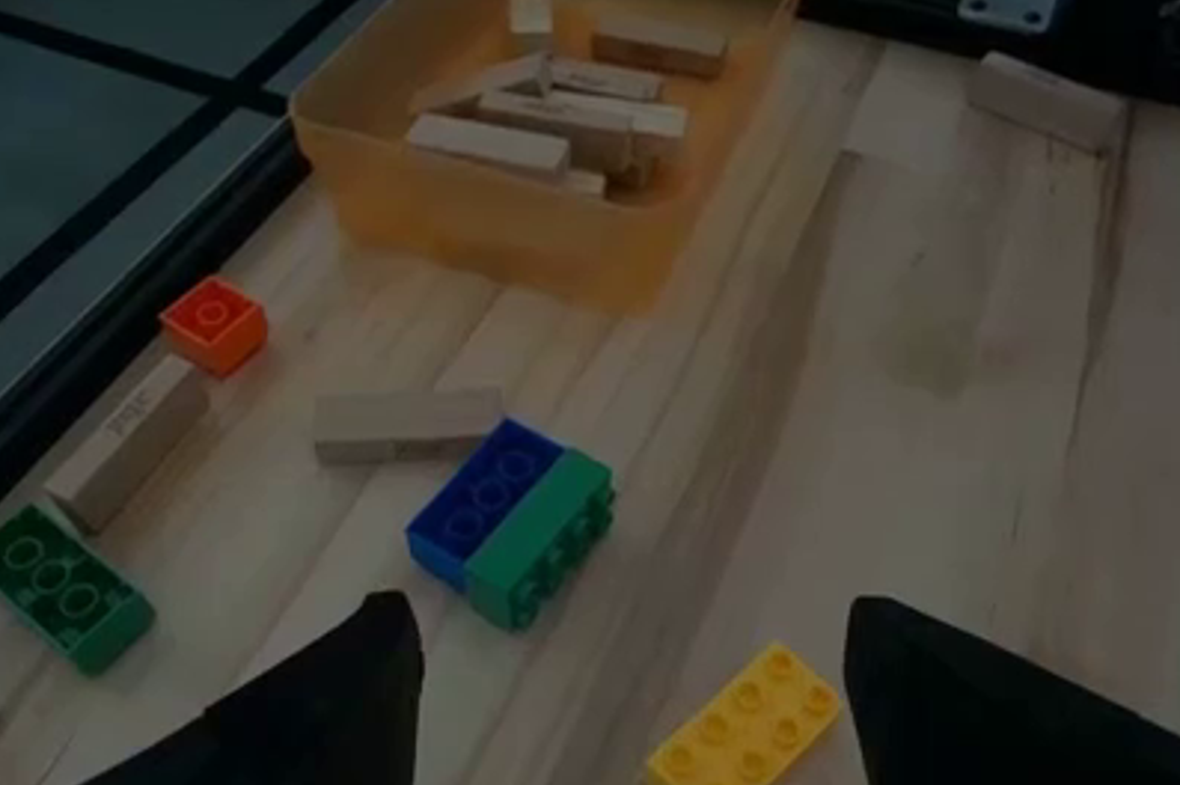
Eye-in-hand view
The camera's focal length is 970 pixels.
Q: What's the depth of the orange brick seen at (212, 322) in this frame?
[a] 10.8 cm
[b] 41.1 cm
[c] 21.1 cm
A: [b] 41.1 cm
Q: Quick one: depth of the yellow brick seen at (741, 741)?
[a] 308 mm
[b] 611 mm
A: [a] 308 mm
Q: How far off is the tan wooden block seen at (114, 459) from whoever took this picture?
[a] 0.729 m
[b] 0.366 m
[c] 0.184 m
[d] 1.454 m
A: [b] 0.366 m
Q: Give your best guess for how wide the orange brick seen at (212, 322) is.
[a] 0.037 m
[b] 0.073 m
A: [a] 0.037 m
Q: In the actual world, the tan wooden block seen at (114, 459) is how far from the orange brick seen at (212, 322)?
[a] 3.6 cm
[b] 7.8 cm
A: [b] 7.8 cm
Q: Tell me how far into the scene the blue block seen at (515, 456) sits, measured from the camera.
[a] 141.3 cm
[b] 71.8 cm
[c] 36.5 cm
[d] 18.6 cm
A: [c] 36.5 cm
